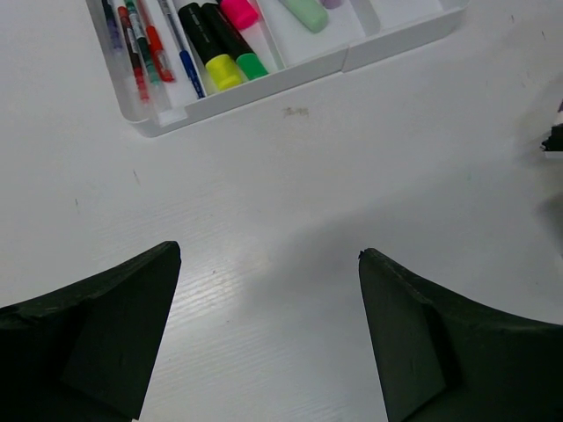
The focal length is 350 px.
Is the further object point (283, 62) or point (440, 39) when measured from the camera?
point (440, 39)

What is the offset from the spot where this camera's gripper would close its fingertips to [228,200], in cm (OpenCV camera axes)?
(-4.7, -3.0, 19.3)

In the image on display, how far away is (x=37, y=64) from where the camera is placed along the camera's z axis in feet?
1.188

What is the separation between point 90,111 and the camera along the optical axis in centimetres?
35.5

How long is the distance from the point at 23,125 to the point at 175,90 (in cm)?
16.1

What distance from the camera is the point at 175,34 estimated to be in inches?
14.30

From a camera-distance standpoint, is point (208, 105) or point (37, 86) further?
point (37, 86)

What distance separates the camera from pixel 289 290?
33.0 cm

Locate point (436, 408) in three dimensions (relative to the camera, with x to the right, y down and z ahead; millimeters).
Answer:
(35, 44, 77)

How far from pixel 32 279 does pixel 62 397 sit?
0.322 m

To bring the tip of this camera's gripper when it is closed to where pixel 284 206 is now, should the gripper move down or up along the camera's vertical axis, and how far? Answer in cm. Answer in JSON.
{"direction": "up", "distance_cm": 2.5}

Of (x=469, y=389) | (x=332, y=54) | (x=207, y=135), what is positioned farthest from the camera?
(x=207, y=135)

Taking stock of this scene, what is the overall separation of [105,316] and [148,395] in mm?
277

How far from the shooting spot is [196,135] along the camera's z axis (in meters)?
0.353

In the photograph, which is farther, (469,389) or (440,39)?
(440,39)

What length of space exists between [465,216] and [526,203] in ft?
0.211

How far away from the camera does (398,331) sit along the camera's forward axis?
0.327 feet

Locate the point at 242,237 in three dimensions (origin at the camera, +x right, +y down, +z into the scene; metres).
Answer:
(-0.038, 0.023, 0.337)

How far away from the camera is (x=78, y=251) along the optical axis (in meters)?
0.334

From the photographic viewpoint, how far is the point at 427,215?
1.120ft

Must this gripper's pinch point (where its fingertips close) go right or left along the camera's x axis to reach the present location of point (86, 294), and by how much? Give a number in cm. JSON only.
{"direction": "left", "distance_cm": 4.4}

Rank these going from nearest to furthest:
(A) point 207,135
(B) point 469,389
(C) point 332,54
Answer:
(B) point 469,389 → (C) point 332,54 → (A) point 207,135

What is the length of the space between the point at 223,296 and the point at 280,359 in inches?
3.10

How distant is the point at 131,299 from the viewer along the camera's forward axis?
4.09 inches

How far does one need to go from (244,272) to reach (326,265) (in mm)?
79

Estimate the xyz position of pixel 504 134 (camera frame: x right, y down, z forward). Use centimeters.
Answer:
(23.1, -8.3, 35.5)

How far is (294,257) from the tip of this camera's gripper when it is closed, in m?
0.188
